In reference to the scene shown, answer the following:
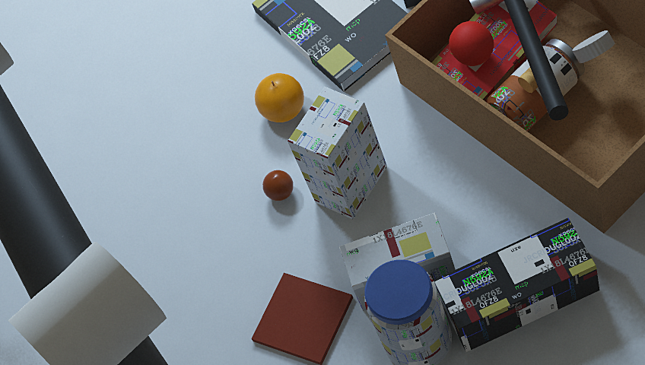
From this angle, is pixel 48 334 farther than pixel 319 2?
No

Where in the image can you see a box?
(396, 245)

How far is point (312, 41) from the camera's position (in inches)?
85.93

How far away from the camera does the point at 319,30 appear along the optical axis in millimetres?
2190

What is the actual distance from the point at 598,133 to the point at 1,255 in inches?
33.79

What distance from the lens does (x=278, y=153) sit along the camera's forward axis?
2124 mm

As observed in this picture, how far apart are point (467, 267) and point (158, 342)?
17.18 inches

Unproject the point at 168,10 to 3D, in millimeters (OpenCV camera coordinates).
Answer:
(-237, -265, 2301)

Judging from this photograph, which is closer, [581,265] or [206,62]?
[581,265]

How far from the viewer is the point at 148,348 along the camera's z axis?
58.64 inches

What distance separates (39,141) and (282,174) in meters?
0.408

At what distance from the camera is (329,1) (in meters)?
2.212

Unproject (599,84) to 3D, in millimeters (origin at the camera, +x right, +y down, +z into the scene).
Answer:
(382, -136, 2062)

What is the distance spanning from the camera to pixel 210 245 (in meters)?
2.073

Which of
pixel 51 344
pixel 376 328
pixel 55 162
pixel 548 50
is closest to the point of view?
pixel 51 344

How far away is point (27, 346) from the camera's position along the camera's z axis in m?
2.057

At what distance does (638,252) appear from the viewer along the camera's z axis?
75.83 inches

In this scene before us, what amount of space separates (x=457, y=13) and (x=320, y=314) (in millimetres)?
483

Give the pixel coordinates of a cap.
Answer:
(593, 46)
